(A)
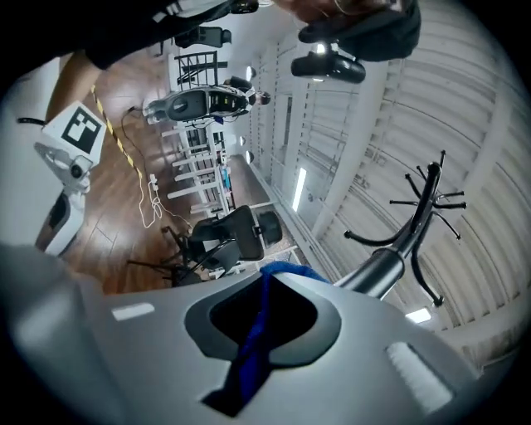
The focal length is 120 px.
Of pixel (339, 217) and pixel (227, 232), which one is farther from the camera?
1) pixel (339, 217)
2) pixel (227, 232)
1)
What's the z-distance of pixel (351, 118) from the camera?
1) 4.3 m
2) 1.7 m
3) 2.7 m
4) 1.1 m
2)
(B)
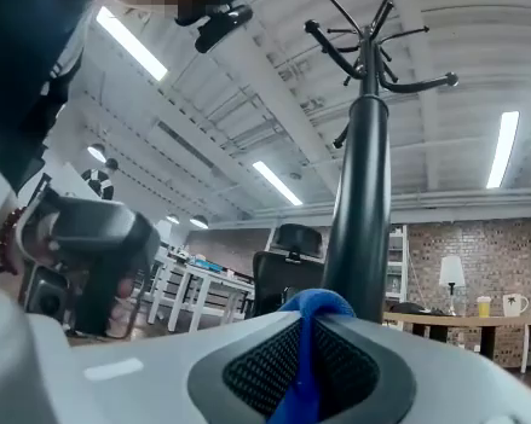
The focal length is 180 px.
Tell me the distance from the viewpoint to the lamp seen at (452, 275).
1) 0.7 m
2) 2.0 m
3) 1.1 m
1)
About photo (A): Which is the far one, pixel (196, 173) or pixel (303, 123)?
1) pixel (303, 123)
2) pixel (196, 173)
1)
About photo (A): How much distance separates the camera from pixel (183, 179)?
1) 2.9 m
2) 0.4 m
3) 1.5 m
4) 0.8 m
3)
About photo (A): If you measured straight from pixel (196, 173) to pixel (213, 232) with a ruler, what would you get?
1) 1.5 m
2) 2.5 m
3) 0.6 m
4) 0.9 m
4)
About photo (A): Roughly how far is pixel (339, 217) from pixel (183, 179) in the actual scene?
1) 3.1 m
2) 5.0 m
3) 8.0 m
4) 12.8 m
1)
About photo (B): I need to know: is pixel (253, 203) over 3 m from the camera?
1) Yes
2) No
1)
